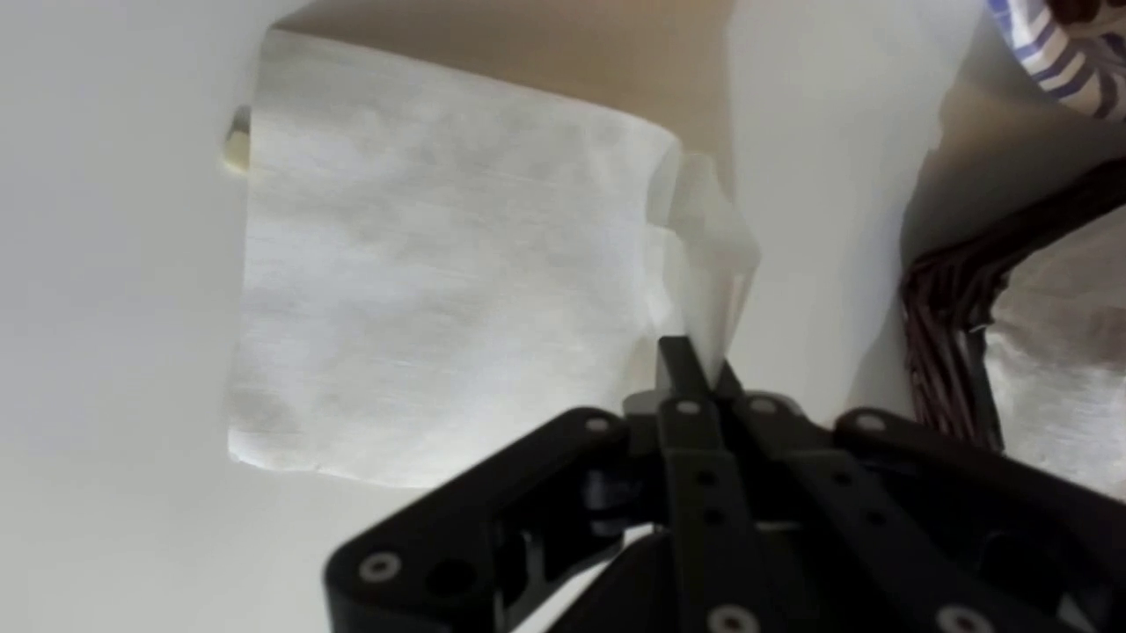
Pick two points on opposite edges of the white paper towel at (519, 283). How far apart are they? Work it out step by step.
Actual size ≈ 13.2 cm
Opposite edges: (246, 245), (737, 315)
Apparent size = √((737 - 246)² + (315 - 245)²) = 496 px
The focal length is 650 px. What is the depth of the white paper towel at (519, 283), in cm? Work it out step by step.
Distance from the camera = focal length · actual size / apparent size = 650 · 13.2 / 496 = 17.3 cm
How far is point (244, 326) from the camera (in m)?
0.184
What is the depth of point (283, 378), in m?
0.191
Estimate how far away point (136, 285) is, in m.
0.174
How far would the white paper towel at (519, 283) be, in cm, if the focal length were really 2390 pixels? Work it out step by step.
Distance from the camera = focal length · actual size / apparent size = 2390 · 13.2 / 496 = 63.6 cm
